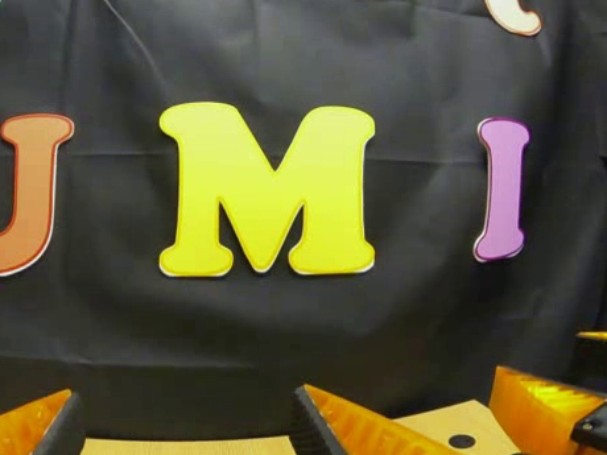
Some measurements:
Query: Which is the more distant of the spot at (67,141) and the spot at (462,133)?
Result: spot at (462,133)
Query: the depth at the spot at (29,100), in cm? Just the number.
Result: 51.4
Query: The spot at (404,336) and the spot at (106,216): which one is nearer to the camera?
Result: spot at (106,216)
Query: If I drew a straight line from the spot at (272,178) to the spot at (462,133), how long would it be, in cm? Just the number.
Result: 37.9
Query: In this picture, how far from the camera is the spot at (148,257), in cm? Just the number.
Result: 57.8
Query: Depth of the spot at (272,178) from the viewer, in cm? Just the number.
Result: 63.4
